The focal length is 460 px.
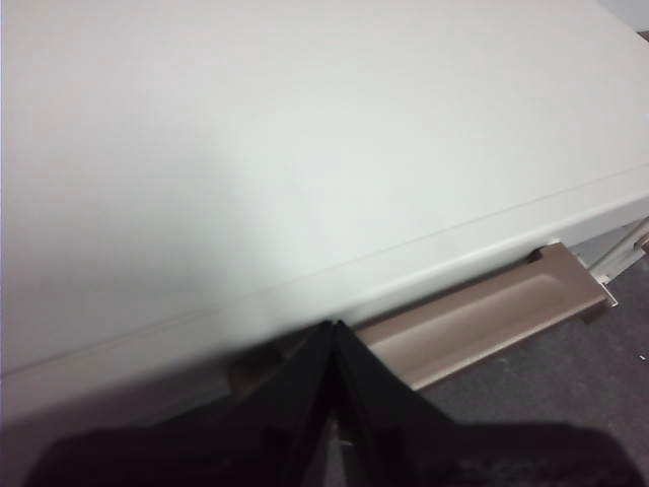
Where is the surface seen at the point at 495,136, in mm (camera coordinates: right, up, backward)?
(66, 43, -186)

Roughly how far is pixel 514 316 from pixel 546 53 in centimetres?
14.8

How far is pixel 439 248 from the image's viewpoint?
0.150 meters

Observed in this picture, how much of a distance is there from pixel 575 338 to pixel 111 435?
15.70 inches

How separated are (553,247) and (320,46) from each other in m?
0.128

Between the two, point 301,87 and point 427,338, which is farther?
point 301,87

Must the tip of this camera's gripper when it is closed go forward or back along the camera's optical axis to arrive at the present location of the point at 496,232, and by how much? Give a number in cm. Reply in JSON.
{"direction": "forward", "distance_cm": 2.5}

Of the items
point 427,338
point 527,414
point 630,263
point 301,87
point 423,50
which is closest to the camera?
point 427,338

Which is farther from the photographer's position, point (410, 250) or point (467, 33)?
point (467, 33)

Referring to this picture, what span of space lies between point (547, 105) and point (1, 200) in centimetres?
21.0

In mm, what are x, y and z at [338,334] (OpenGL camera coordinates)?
(1, -24, -120)

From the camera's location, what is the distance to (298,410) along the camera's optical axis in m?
0.084

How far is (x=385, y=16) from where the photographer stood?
0.741 feet

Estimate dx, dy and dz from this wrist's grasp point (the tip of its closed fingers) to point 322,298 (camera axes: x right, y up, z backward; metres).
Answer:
(-0.003, 0.011, 0.000)

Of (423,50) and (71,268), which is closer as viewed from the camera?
(71,268)

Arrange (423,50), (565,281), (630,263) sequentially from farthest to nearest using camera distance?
1. (630,263)
2. (423,50)
3. (565,281)

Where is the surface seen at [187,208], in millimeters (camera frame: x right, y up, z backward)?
(-45, 11, -144)

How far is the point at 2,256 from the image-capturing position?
0.417 feet

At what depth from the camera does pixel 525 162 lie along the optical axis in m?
0.180

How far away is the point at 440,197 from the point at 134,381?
4.41 inches

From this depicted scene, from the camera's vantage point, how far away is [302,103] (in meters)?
0.180

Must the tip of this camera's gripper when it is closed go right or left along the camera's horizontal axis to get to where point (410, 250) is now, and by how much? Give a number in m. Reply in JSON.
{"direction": "right", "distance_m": 0.025}

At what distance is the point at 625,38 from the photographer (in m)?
0.252

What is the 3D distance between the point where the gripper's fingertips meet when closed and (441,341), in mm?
36

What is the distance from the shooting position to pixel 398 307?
0.152 metres

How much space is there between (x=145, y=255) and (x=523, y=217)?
126 mm

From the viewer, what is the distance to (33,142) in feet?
0.493
